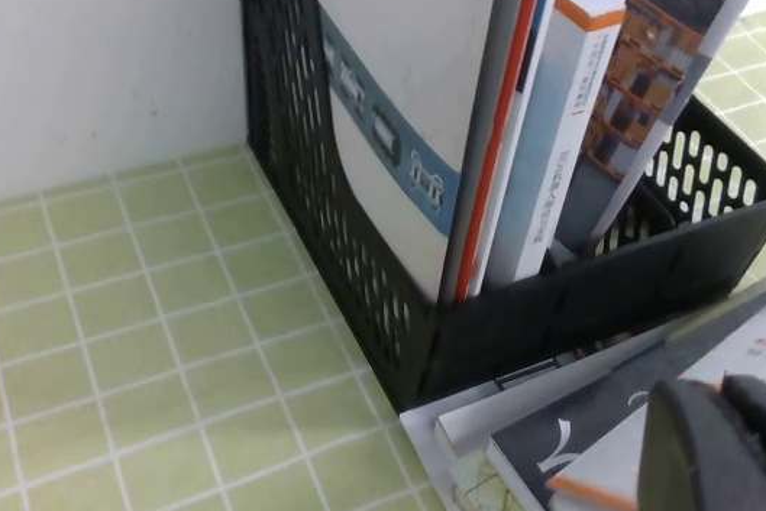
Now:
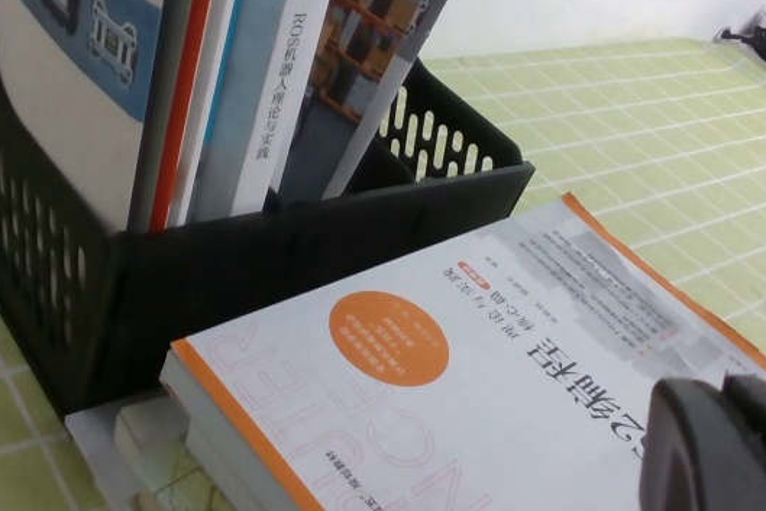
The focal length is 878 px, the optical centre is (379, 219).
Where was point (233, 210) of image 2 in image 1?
[516, 277]
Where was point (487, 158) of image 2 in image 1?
[750, 181]
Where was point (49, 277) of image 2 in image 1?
[383, 310]
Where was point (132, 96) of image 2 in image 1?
[440, 220]
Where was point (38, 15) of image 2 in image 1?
[369, 139]
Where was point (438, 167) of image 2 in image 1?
[703, 181]
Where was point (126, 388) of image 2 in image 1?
[441, 395]
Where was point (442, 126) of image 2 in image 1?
[707, 146]
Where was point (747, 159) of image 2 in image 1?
out of view
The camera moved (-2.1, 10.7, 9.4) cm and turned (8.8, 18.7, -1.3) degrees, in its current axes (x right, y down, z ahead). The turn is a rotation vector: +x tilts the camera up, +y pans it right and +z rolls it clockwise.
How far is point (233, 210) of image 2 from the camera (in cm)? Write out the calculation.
Match in image 1: (516, 277)
Lens distortion: small
With the camera's turn undone = (516, 277) rotated by (-8.8, -18.7, 1.3) degrees = (223, 416)
Disparity in y = 416 - 210 = 206 px
Pixels from centre = 416 - 219 = 197 px
Depth = (focal length * move down - pixels from centre * move ahead) / disparity = (878 * 10.7 - 197 * 9.4) / 206 = (9394.6 - 1851.8) / 206 = 7542.8 / 206 = 36.6 cm
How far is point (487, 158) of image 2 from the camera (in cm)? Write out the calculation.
Match in image 1: (750, 181)
Lens distortion: small
With the camera's turn undone = (750, 181) rotated by (-8.8, -18.7, 1.3) degrees = (443, 320)
Disparity in y = 320 - 158 = 162 px
Pixels from centre = 320 - 219 = 101 px
Depth = (focal length * move down - pixels from centre * move ahead) / disparity = (878 * 10.7 - 101 * 9.4) / 162 = (9394.6 - 949.4) / 162 = 8445.2 / 162 = 52.1 cm
